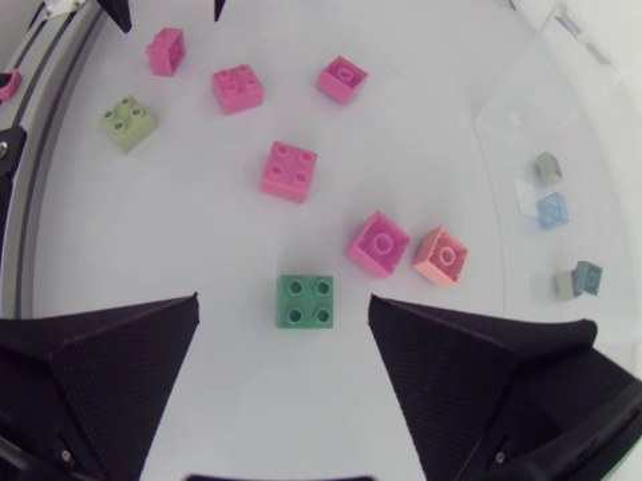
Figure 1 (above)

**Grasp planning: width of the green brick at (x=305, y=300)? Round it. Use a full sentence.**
The true width of the green brick at (x=305, y=300) is 0.03 m.

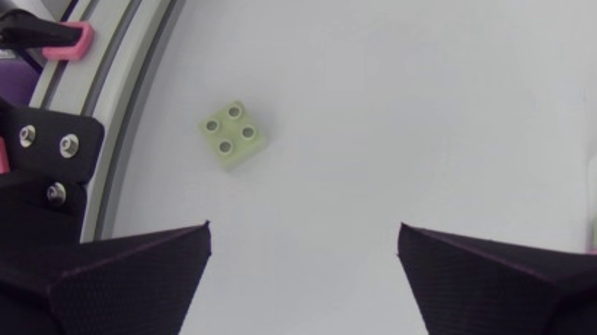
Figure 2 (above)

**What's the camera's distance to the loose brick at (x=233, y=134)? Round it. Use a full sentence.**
The loose brick at (x=233, y=134) sits 0.20 m from the camera.

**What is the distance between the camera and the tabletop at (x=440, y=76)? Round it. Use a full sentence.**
Looking through the camera, the tabletop at (x=440, y=76) is about 0.25 m away.

